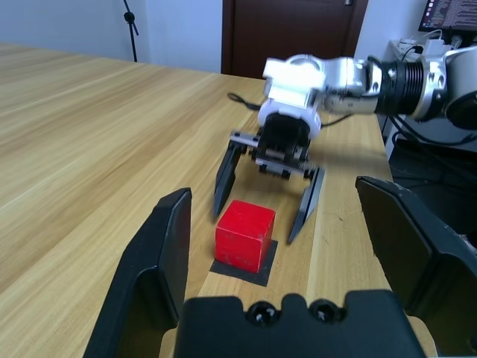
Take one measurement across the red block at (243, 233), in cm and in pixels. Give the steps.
Real size ~ 5.5 cm
Endpoints: (233, 265), (253, 204)
Size in the image = sqrt((253 - 233)**2 + (265 - 204)**2) = 64 px
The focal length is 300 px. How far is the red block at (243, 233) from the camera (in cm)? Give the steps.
Distance from the camera = focal length * real size / size in the image = 300 * 5.5 / 64 = 25.8 cm
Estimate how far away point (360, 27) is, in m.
1.629
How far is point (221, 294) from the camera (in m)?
0.229
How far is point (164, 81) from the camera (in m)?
0.660
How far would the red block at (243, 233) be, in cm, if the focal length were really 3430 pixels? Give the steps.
Distance from the camera = focal length * real size / size in the image = 3430 * 5.5 / 64 = 294.8 cm
